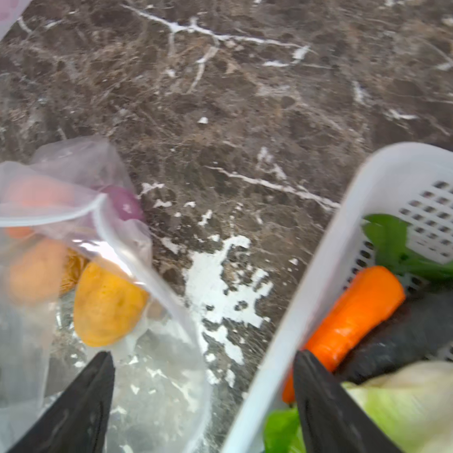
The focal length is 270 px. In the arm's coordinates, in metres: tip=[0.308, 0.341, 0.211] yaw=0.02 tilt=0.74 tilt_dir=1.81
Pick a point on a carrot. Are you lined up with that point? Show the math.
Carrot: pixel (372, 296)
Going straight down, the gripper lands at: (235, 311)
Offset right in the image ≈ 0.119 m
Offset up in the image ≈ 0.016 m
Image right, in the arm's axes = (cos(yaw), sin(yaw)) = (cos(0.02), sin(0.02)) = (1.000, 0.020)
Image up, in the arm's axes = (-sin(yaw), cos(yaw)) = (-0.020, 1.000)
Move = offset right × image right + offset up × image up = 0.119 × (1.000, 0.020) + 0.016 × (-0.020, 1.000) = (0.119, 0.018) m
New position = tip + move = (0.308, 0.341) + (0.119, 0.018) = (0.427, 0.359) m
Length of the move = √(0.119² + 0.018²) = 0.120 m
Lined up (within 0.02 m)? 0.120 ≥ 0.02, so no
